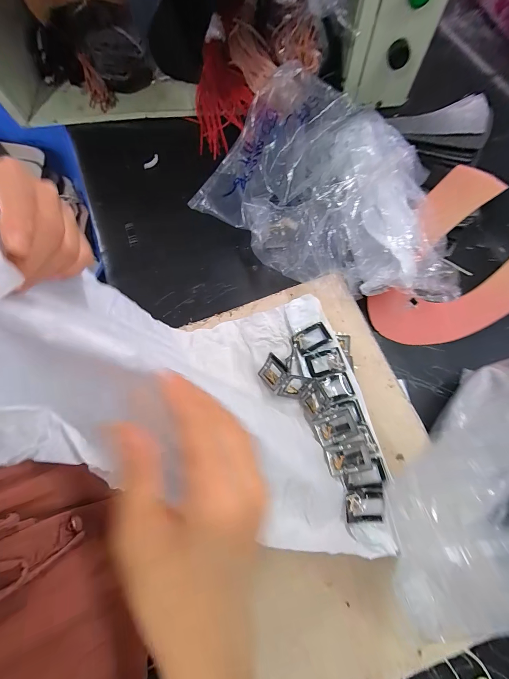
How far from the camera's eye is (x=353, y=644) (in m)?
0.268

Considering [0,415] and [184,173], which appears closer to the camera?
[0,415]

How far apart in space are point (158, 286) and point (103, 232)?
0.132 metres

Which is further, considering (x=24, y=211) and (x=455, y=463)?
(x=455, y=463)

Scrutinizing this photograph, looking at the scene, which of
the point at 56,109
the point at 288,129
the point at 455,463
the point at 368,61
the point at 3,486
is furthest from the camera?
the point at 56,109

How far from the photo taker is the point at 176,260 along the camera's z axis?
44.1 cm

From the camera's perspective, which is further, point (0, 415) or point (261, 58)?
point (261, 58)

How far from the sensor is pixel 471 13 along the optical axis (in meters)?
0.466

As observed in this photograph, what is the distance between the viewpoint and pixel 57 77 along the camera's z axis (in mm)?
541

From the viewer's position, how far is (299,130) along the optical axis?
0.392 meters

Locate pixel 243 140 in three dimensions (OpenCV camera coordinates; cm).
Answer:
(-1.7, -30.4, 44.8)

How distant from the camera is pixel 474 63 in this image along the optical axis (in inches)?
17.17

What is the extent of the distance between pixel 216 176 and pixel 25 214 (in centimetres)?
35.1

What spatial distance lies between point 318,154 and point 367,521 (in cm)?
45.1

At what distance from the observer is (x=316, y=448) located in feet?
0.985

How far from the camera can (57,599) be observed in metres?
0.172

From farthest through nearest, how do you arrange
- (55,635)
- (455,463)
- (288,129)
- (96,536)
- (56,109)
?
1. (56,109)
2. (288,129)
3. (455,463)
4. (96,536)
5. (55,635)

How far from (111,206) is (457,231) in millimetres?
523

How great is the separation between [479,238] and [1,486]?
0.590m

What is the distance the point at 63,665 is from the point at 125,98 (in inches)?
28.88

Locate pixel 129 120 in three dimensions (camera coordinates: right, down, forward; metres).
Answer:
(-0.223, -0.392, 0.524)

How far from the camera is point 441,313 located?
38.5cm

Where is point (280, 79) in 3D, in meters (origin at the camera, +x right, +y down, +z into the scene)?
(0.037, -0.376, 0.423)
